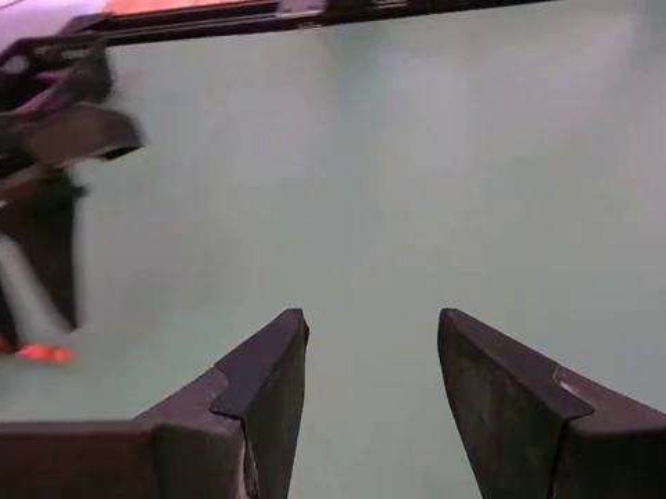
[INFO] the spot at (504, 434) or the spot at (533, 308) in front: The spot at (504, 434).
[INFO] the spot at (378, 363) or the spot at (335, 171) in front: The spot at (378, 363).
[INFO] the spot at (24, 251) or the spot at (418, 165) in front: The spot at (24, 251).
